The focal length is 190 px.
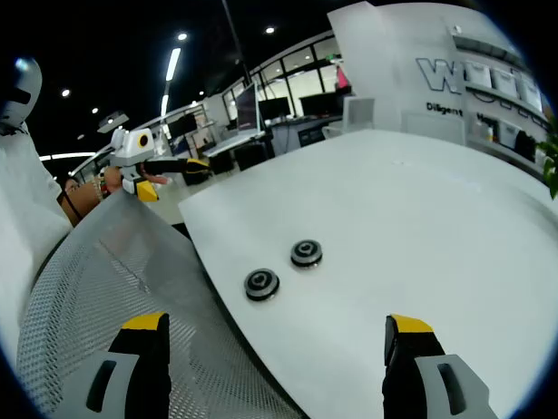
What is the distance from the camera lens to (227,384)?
0.377ft

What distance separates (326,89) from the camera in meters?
2.98

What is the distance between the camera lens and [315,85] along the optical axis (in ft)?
10.21

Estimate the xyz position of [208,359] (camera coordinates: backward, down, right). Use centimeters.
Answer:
(-13.4, 14.4, -6.9)

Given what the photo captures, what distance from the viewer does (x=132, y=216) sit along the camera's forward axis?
25.6 centimetres

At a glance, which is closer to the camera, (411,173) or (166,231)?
(166,231)

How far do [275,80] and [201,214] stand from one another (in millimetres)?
4321

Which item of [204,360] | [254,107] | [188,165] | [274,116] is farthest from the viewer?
[274,116]

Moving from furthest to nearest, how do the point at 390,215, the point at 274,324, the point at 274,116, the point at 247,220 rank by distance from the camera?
the point at 274,116 > the point at 247,220 > the point at 390,215 > the point at 274,324

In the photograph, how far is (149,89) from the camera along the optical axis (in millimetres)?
2689

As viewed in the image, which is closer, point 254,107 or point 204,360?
point 204,360

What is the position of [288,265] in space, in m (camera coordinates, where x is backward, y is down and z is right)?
(-0.259, 0.078, 0.013)

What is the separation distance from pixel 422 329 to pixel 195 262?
35.8 cm

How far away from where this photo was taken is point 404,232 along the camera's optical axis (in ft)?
0.84

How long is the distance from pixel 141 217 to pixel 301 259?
281 mm

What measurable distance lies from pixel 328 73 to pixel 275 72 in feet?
4.48

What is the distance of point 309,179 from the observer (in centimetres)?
53.2

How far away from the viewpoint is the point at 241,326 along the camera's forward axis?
0.18 m

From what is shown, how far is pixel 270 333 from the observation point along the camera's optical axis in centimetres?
17.1

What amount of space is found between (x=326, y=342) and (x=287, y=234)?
19.8cm

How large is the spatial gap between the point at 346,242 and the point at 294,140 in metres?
2.11

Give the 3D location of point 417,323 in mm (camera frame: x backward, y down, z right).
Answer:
(-69, 59, 75)

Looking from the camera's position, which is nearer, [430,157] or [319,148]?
[430,157]
